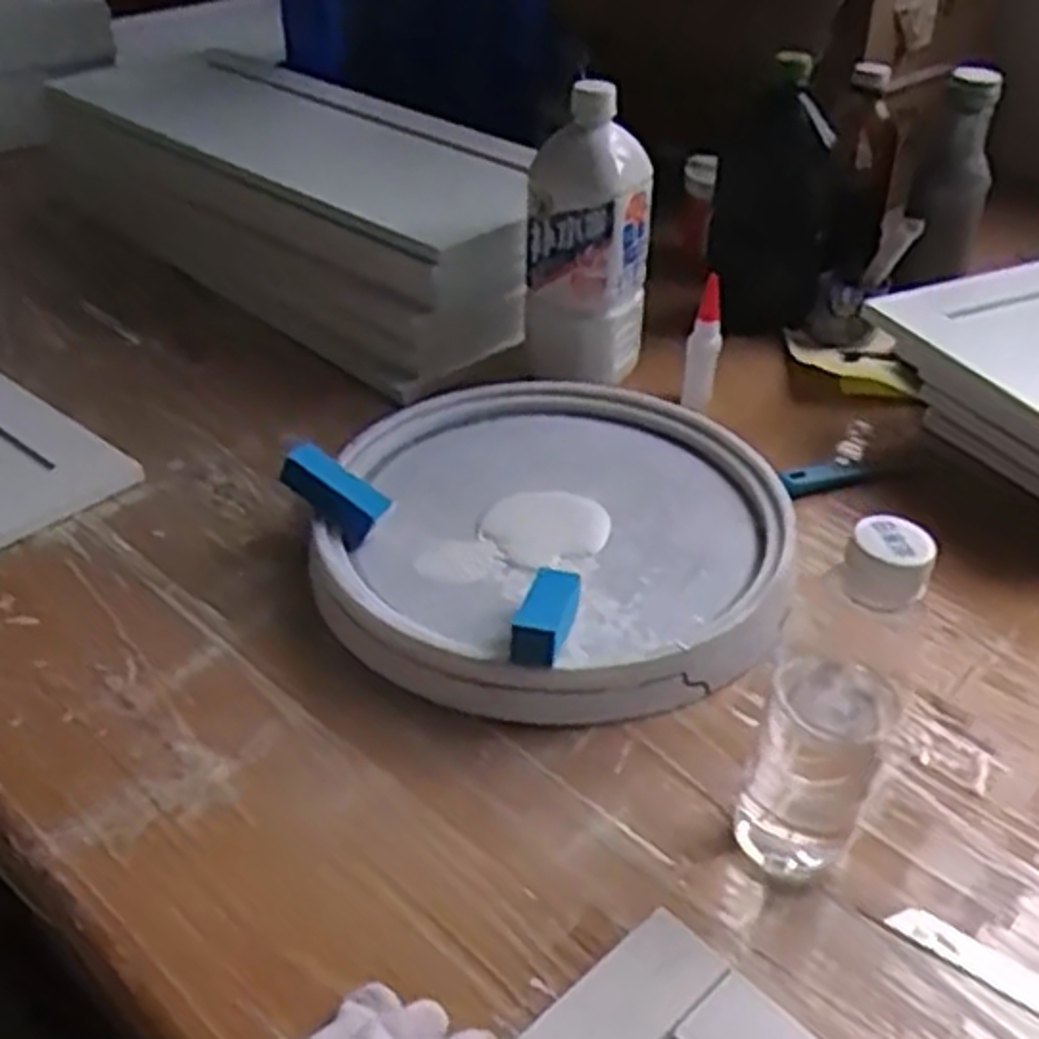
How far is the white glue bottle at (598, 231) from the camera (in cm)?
81.5
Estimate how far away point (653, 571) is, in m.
0.663
